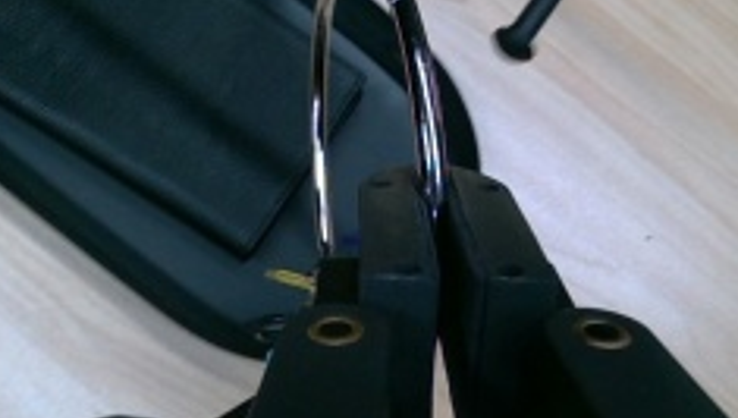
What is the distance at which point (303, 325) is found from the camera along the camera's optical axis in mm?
75

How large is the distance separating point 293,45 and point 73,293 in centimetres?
14.5

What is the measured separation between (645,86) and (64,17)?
27.5 centimetres

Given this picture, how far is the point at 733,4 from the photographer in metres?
0.345

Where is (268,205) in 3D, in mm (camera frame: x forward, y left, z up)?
(303, 44, 1)

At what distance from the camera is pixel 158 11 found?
30.8cm

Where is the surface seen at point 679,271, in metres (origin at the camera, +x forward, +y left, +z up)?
(0.325, -0.148, -0.030)

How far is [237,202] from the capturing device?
0.990 ft

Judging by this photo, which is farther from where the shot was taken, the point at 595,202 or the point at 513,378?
the point at 595,202

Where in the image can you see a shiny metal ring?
(375, 61)

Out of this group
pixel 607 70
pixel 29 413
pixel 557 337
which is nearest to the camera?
pixel 557 337

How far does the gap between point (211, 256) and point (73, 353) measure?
0.070 meters

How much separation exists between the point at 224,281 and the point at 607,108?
19.8cm

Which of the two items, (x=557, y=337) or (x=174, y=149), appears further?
(x=174, y=149)

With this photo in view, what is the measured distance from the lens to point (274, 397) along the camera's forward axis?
0.209 feet

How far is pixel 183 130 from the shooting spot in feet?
0.996

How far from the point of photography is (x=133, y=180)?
296 mm

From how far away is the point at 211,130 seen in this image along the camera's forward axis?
0.305 meters
